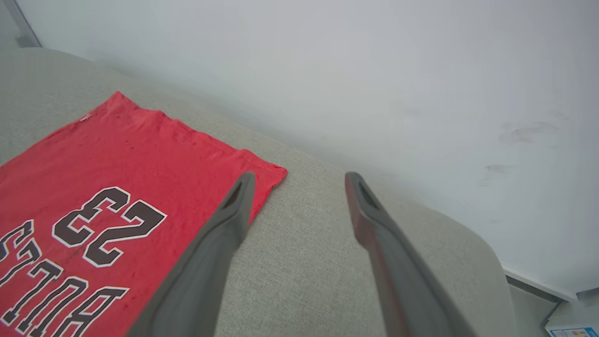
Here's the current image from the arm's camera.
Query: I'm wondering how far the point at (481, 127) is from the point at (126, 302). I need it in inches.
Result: Close to 23.2 in.
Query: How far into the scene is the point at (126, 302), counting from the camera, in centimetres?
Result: 21.7 cm.
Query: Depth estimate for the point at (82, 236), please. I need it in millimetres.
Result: 245 mm or so.
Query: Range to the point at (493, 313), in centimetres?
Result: Maybe 29.0 cm.
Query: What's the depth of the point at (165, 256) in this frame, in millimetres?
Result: It's roughly 250 mm from the lens.
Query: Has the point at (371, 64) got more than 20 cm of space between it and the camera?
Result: Yes.
